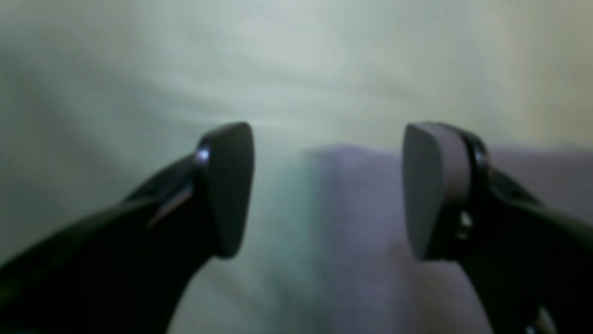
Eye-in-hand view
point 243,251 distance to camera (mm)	209
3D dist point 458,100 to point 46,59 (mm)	293
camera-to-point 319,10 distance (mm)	235
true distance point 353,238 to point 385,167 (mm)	51
